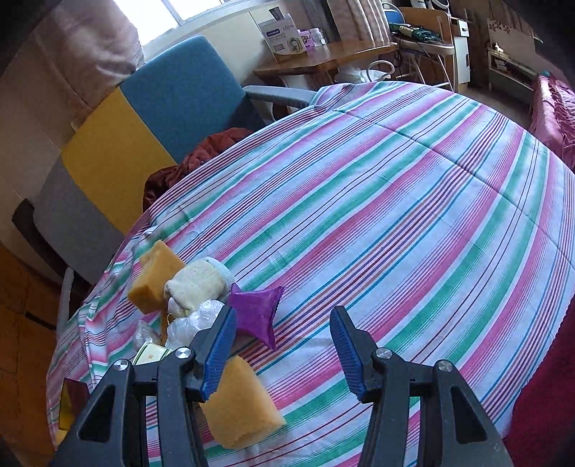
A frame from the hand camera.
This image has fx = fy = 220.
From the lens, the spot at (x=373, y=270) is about 19.0 cm away.
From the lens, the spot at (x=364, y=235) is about 21.2 cm away.
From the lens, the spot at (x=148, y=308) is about 22.0 cm away.
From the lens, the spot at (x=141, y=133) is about 60.8 cm away.
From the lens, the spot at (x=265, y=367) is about 18.0 cm away.
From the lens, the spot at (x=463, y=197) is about 18.1 cm away.
